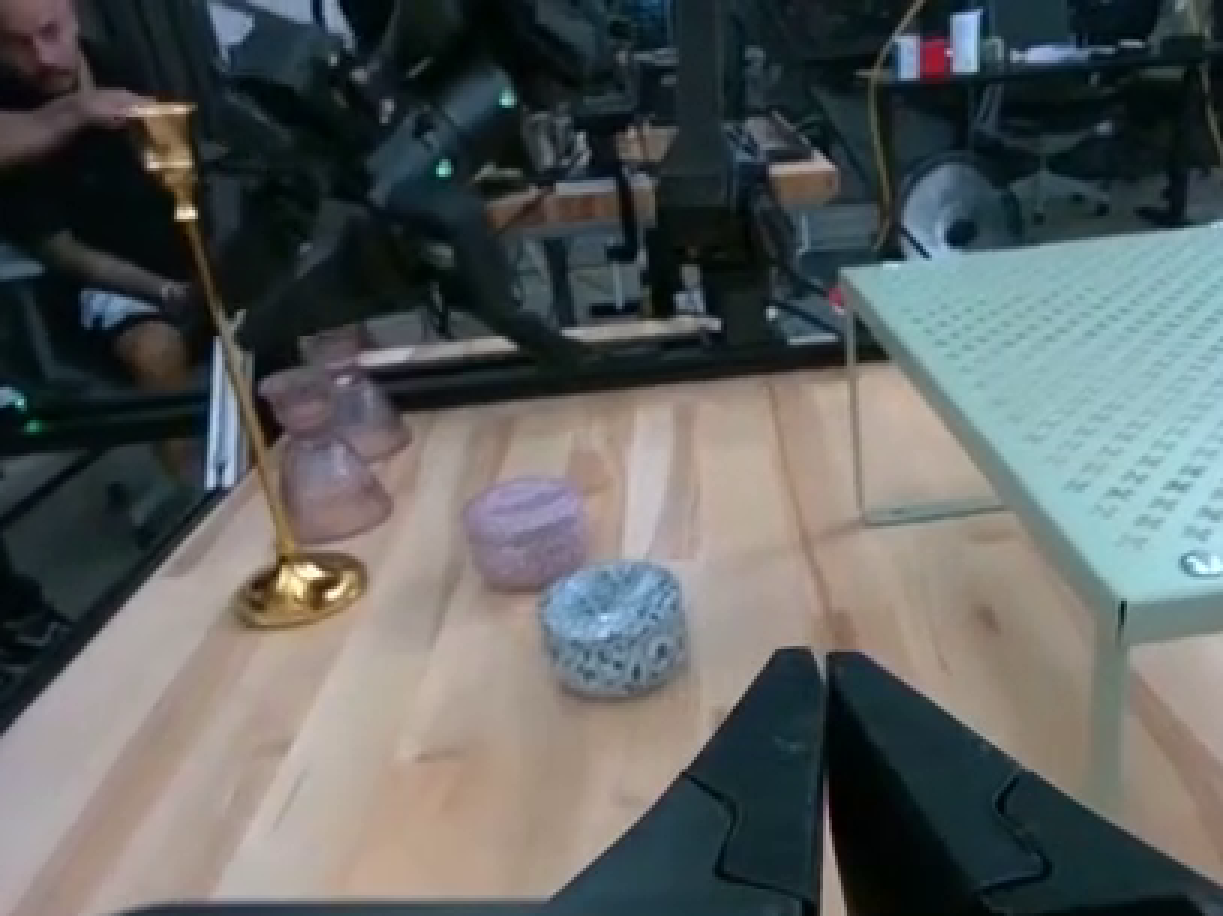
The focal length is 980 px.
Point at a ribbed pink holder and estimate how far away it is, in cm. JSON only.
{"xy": [527, 530], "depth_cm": 47.9}
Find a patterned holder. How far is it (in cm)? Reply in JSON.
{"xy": [614, 602], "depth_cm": 40.3}
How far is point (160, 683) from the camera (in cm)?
44.9
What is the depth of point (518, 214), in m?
1.63
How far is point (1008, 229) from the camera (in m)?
3.44
